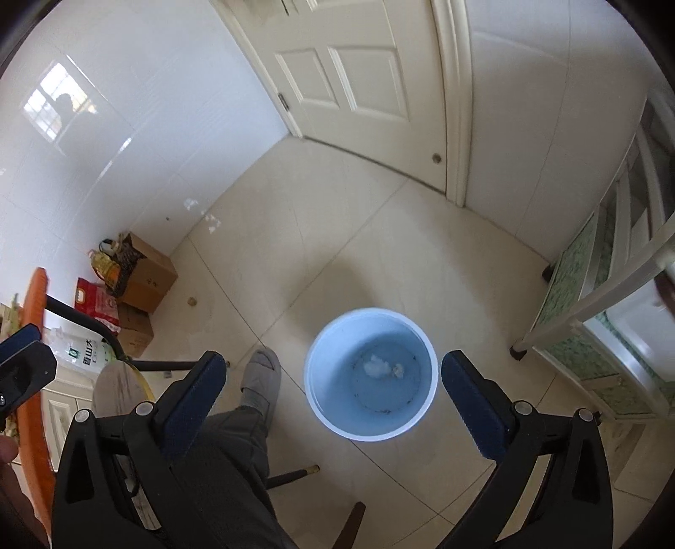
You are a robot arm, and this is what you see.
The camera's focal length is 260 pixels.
> i need the depth for the spot at (x=425, y=103)
approx. 0.526 meters
> how far behind the spot at (x=458, y=83), depth-wise, is the spot at (x=154, y=177)?
approx. 0.488 meters
> Work out how far the spot at (x=390, y=369) is from the camera's viewpoint.
approx. 0.611 meters
> From the viewpoint of this shot, is the spot at (x=254, y=123) under 2 meters away?
yes
> Report the depth value at the spot at (x=479, y=213).
approx. 0.722 meters
> How far does the spot at (x=425, y=103) sit from the spot at (x=390, y=369)?
approx. 0.689 meters
> Say whether the spot at (x=497, y=241) is located less than 1 meter from the camera that shot this.
yes
